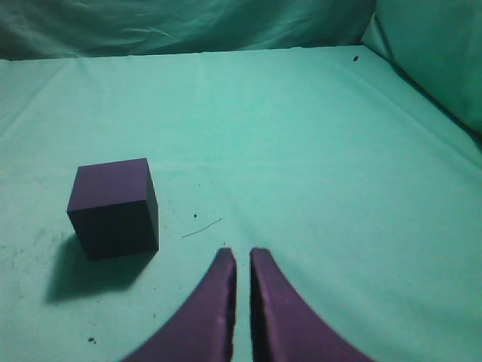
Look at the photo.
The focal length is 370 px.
### From where this photo was taken, how far away is the block? (Use "N/A" if it's out of view.)
271 millimetres

